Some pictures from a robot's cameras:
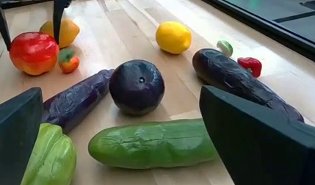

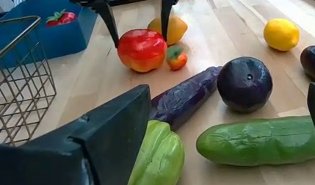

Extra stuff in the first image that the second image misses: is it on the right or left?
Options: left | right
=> right
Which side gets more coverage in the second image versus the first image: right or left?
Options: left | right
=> left
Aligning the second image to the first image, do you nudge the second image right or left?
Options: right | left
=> left
